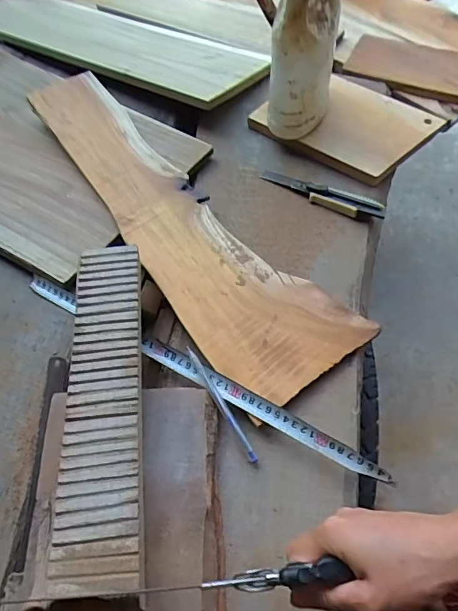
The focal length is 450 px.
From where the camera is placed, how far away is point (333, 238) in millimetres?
606

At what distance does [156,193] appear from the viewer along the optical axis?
60.2cm

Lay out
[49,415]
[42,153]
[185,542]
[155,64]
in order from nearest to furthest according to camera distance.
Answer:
[185,542] → [49,415] → [42,153] → [155,64]

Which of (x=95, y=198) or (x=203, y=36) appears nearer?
(x=95, y=198)

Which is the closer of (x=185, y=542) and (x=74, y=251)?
(x=185, y=542)

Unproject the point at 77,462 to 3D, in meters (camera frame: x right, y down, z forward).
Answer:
(-0.133, 0.137, 0.394)

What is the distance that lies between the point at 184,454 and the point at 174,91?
0.548 metres

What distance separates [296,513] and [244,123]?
56.2cm

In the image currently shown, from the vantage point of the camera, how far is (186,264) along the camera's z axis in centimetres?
55.2

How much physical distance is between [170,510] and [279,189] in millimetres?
449

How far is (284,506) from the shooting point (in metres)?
0.434

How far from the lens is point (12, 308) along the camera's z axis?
54.7 cm

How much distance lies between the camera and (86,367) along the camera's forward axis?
440 millimetres

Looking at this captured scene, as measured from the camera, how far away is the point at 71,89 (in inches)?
27.28

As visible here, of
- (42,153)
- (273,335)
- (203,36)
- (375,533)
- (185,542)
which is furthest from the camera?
(203,36)

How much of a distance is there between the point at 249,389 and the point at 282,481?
0.096 meters

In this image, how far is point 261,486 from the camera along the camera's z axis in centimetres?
44.5

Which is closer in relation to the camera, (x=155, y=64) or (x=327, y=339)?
(x=327, y=339)

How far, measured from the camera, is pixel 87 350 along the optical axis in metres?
0.449

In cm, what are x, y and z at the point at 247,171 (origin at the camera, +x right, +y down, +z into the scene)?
(2.8, -19.9, 67.1)

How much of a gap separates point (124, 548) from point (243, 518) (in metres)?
0.121

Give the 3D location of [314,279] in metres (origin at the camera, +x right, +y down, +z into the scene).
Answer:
(0.107, -0.032, 0.561)
